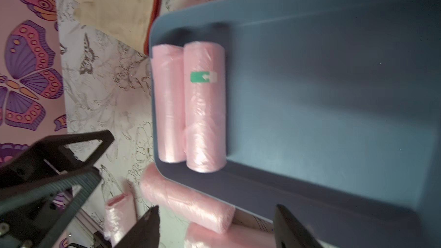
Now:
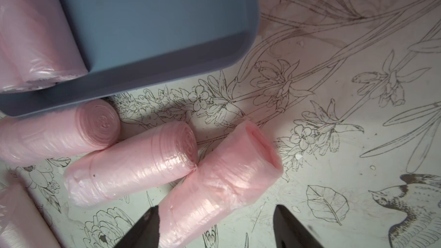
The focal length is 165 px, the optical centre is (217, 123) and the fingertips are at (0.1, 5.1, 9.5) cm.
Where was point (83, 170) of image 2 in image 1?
[205, 245]
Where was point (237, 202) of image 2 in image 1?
out of view
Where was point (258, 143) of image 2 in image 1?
out of view
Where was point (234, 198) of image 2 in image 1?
out of view
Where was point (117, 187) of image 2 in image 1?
out of view
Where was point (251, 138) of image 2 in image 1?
out of view
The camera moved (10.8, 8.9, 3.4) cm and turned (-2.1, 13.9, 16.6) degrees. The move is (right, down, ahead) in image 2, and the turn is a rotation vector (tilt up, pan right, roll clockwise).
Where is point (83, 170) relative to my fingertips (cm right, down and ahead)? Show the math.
In image 1: (205, 245)
Lens distortion: small
Without the rotation = (205, 245) rotated by (2.1, -13.9, -16.6) degrees = (200, 242)
Disparity in x = 200 - 83 = 117 px
Pixels from centre = 200 - 217 = -17 px
Depth = (focal length * move right - pixels from centre * move ahead) / disparity = (165 * 10.8 - (-17) * 3.4) / 117 = (1782 - (-57.8)) / 117 = 1839.8 / 117 = 15.7 cm
Right of the camera ~ -12.8 cm
Down from the camera ~ 4.2 cm
From the fingertips = (right, down, depth) - fingertips = (-12.8, 4.2, 15.7) - (0.1, 5.1, 9.5) = (-12.9, -0.9, 6.2) cm
Between the fingers? no
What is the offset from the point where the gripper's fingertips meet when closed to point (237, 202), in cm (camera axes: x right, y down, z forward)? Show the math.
In image 1: out of view, so can't triangulate
Depth by eye ~ 12.5 cm
Right of the camera ~ 1.5 cm
Down from the camera ~ 5.6 cm
From the fingertips = (right, down, depth) - fingertips = (1.5, 5.6, 12.5) - (0.1, 5.1, 9.5) = (1.4, 0.5, 3.0) cm
Between the fingers? no
